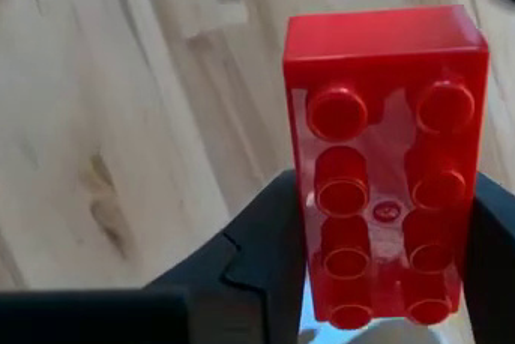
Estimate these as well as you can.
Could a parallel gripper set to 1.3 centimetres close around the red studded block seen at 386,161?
no
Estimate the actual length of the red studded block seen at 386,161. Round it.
Estimated 6 centimetres.
